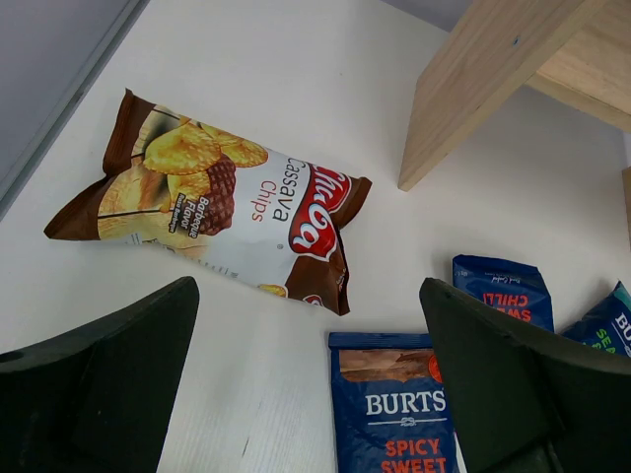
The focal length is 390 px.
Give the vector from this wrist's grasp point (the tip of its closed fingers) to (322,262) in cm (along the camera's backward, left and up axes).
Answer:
(-21.2, -0.7, -0.2)

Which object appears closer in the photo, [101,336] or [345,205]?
[101,336]

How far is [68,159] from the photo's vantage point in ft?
1.29

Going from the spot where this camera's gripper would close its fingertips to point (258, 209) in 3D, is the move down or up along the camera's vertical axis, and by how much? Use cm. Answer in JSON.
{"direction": "up", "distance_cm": 4.6}

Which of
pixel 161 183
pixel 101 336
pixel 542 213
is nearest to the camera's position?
pixel 101 336

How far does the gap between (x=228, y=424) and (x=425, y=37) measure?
61.7 centimetres

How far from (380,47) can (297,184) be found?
34.5 centimetres

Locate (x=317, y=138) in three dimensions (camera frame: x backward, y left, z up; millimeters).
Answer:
(-488, -1, 129)

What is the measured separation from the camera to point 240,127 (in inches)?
18.20

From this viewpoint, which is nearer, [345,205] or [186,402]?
[186,402]

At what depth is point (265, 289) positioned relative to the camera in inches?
15.04

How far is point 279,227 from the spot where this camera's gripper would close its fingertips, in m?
0.20

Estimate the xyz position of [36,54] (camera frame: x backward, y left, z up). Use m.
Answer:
(-0.395, 0.291, 0.193)

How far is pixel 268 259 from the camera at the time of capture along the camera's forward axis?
0.35 meters

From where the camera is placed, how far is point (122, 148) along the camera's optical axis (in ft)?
1.17

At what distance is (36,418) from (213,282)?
332 mm

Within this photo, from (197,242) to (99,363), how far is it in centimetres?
26.6

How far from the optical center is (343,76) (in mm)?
537

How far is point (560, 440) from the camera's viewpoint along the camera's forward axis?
0.07 meters

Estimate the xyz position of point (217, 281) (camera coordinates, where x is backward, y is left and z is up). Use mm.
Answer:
(-391, 101, -42)

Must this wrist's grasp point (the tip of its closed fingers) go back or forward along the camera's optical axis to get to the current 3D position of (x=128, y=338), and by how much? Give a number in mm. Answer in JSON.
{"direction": "back", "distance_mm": 55}

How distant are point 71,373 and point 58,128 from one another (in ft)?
1.42

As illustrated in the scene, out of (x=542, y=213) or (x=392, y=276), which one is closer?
(x=392, y=276)

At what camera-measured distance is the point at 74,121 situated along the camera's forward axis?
16.10 inches

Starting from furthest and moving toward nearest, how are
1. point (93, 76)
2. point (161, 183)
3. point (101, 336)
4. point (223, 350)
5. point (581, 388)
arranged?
point (93, 76)
point (223, 350)
point (161, 183)
point (101, 336)
point (581, 388)

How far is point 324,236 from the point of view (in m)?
0.35

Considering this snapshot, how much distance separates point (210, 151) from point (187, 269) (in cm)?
12.1
